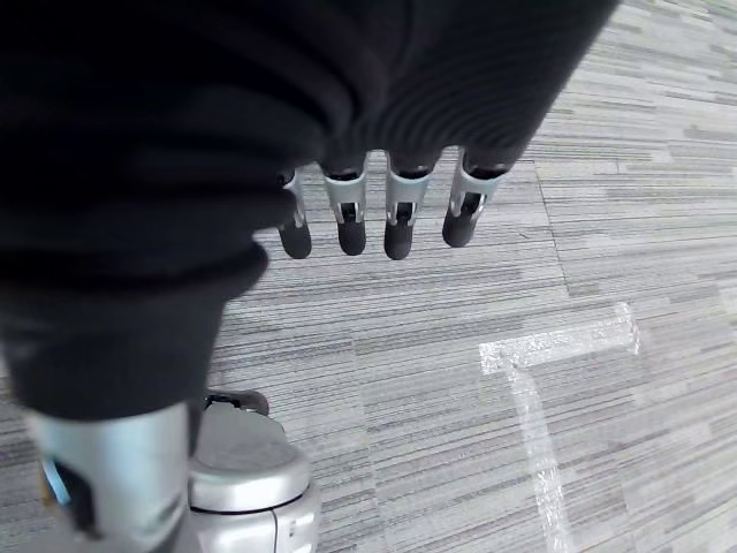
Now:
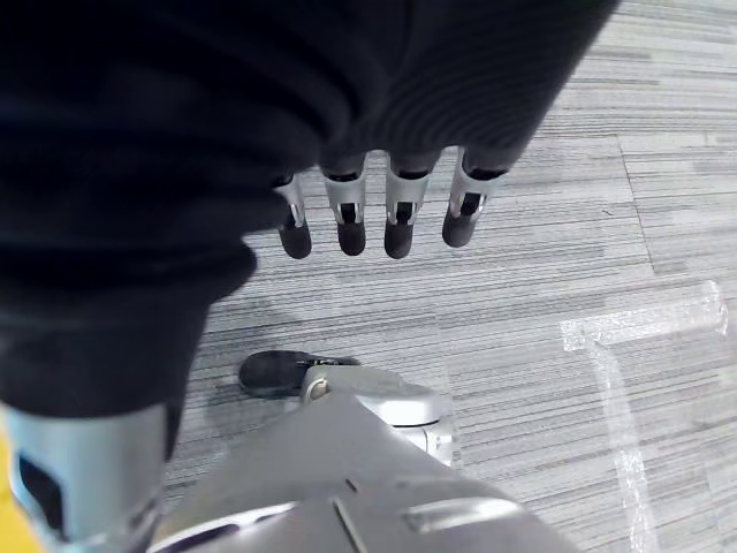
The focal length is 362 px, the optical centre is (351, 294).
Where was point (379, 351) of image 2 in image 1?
[287, 382]
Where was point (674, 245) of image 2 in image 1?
[587, 268]
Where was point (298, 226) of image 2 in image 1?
on the gripper
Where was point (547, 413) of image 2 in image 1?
[466, 440]
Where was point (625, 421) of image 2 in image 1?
[544, 444]
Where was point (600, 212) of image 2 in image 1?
[517, 235]
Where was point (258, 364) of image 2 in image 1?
hidden
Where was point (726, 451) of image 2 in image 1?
[642, 471]
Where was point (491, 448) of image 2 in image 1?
[408, 482]
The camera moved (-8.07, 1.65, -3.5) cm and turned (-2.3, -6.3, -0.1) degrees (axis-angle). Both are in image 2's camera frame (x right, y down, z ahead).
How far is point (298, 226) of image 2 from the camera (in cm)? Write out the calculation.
In image 1: it moves with the camera, so can't triangulate
Depth by eye ≈ 17.0 cm
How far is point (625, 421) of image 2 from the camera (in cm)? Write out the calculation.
In image 1: (544, 444)
Lens distortion: small
Without the rotation = (544, 444) rotated by (2.3, 6.3, 0.1) degrees = (594, 437)
Disparity in x = 594 - 625 = -31 px
Pixels from centre = 594 - 351 = 243 px
Depth = (focal length * move right - pixels from centre * move ahead) / disparity = (362 * (-8.07) - 243 * (-3.5)) / (-31) = (-2921.34 - (-850.5)) / (-31) = -2070.84 / (-31) = 66.8 cm
